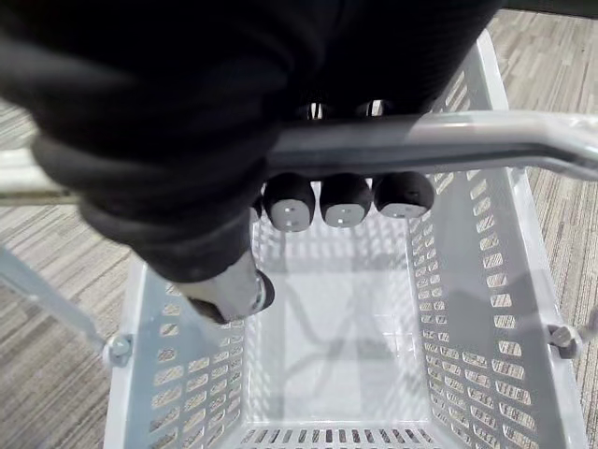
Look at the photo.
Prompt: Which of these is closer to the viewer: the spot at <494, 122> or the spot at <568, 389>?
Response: the spot at <494, 122>

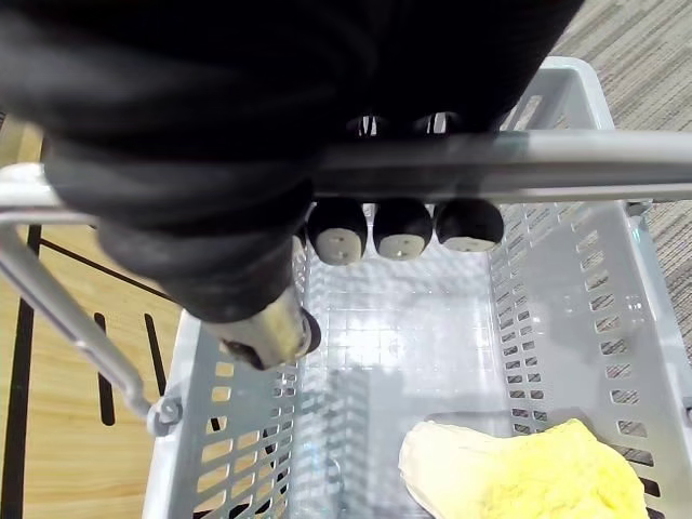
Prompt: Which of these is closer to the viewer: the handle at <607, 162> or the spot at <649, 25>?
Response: the handle at <607, 162>

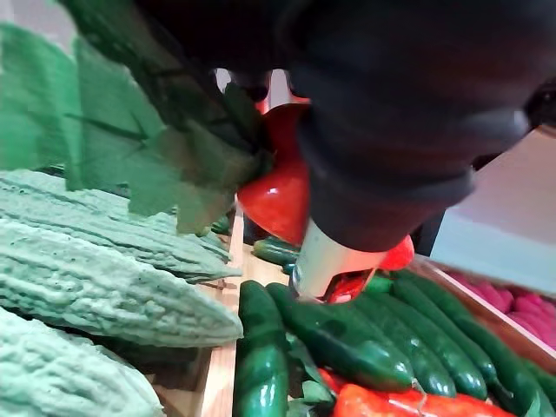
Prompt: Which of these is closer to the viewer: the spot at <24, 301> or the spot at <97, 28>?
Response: the spot at <97, 28>

